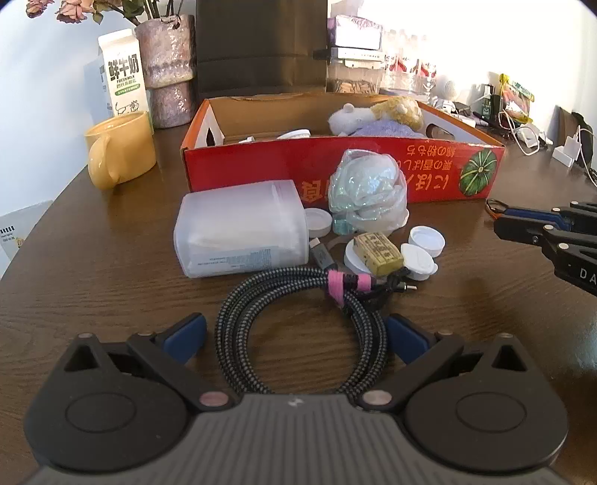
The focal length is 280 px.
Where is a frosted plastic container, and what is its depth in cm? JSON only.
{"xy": [241, 233], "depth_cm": 16.3}
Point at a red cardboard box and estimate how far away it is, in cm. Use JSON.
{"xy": [261, 168], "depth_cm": 19.9}
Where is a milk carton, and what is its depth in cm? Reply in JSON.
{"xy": [125, 78], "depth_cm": 36.3}
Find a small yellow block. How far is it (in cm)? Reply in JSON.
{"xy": [377, 254], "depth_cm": 17.1}
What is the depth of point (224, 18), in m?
0.376
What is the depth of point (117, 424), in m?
0.042
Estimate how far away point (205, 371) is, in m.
0.134
